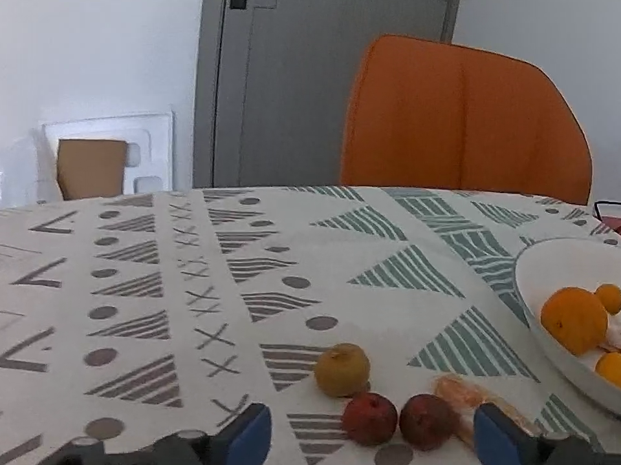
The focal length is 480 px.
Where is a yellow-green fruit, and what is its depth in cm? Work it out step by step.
Pixel: (341, 370)
Endpoints: (316, 379), (369, 361)
Size in the image = sqrt((369 - 316)**2 + (379 - 361)**2) = 56 px
Actual size ~ 2.7 cm
Distance = focal length * actual size / size in the image = 480 * 2.7 / 56 = 23.1 cm
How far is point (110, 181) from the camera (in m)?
1.378
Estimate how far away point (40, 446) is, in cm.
17.0
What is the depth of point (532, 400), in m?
0.251
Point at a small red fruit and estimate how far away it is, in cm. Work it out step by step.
Pixel: (370, 416)
Endpoints: (345, 407), (394, 432)
Size in the image = sqrt((394 - 345)**2 + (432 - 407)**2) = 55 px
Actual size ~ 2.5 cm
Distance = focal length * actual size / size in the image = 480 * 2.5 / 55 = 21.8 cm
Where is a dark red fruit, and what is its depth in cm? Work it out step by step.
Pixel: (428, 420)
Endpoints: (407, 401), (444, 441)
Size in the image = sqrt((444 - 407)**2 + (441 - 401)**2) = 54 px
Actual size ~ 2.5 cm
Distance = focal length * actual size / size in the image = 480 * 2.5 / 54 = 22.2 cm
